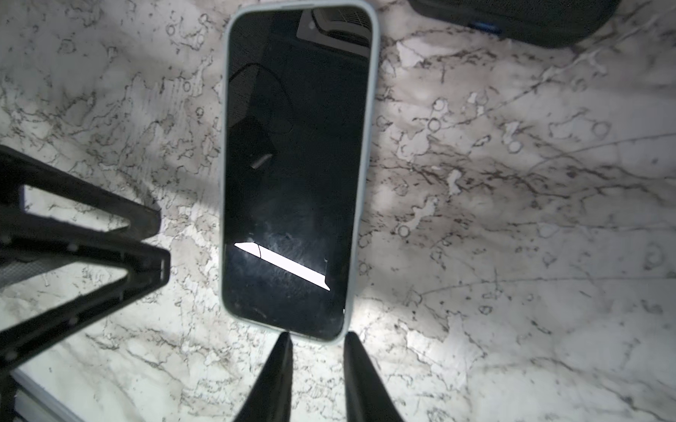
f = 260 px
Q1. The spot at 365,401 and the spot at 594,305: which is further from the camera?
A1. The spot at 594,305.

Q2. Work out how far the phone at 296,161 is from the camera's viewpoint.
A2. 124 millimetres.

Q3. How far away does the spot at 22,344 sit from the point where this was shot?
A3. 76 millimetres.

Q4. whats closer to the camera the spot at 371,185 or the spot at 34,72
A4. The spot at 371,185.

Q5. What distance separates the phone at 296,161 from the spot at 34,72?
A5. 207 millimetres.

